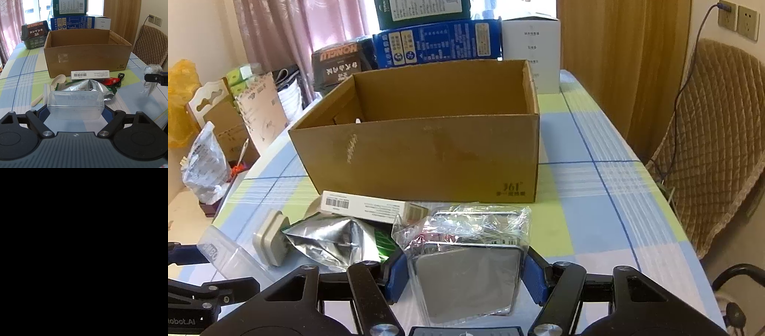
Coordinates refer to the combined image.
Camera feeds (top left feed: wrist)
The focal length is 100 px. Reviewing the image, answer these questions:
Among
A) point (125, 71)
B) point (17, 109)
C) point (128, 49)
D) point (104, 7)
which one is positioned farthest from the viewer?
point (104, 7)

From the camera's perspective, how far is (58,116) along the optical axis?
0.444 ft

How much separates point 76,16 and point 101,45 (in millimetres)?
344

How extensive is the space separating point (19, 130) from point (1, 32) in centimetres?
172.7

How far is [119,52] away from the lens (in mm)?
338

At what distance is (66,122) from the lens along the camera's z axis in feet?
0.785

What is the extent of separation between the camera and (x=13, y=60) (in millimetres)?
444

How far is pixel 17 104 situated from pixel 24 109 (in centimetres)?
3.7

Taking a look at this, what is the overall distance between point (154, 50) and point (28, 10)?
184.2 cm

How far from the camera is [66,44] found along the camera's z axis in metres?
0.477

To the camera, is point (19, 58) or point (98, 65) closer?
point (98, 65)

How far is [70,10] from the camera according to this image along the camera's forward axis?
440 mm

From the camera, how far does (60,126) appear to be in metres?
0.229

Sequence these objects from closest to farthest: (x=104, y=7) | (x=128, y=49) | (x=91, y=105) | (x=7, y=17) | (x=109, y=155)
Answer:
(x=109, y=155), (x=91, y=105), (x=128, y=49), (x=104, y=7), (x=7, y=17)

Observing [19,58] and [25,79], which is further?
[19,58]

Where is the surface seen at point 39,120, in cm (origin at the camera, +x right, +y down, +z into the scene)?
(-3.8, 3.3, 7.3)

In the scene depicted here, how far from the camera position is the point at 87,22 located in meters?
0.521

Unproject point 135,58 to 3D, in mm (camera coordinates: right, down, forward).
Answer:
(326, -158, 524)

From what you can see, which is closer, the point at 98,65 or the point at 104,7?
the point at 98,65

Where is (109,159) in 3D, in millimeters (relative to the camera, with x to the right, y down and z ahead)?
(14, 40, 38)

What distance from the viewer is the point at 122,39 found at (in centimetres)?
38.3

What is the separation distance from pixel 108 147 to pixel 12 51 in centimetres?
183.1

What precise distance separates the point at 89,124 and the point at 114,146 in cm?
20.2
